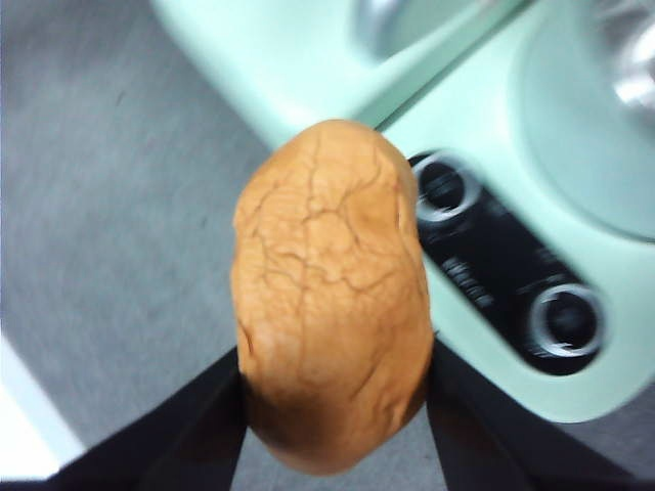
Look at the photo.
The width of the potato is 4.3 cm.
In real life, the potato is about 8.1 cm long.
